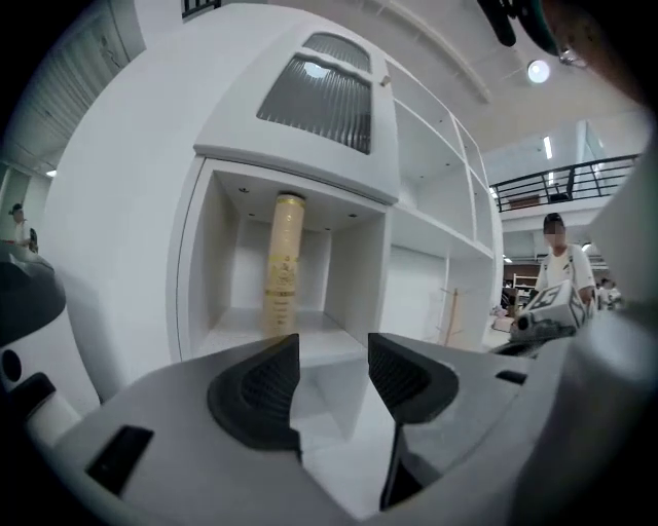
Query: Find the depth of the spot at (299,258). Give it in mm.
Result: 426 millimeters.
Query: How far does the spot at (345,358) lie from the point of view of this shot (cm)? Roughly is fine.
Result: 22 centimeters.
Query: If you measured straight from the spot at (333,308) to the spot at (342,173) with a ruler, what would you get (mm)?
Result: 297 millimeters.
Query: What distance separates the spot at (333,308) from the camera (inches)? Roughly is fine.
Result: 15 inches.
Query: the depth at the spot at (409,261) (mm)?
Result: 613 millimeters.
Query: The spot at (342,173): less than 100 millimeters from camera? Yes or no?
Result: No.
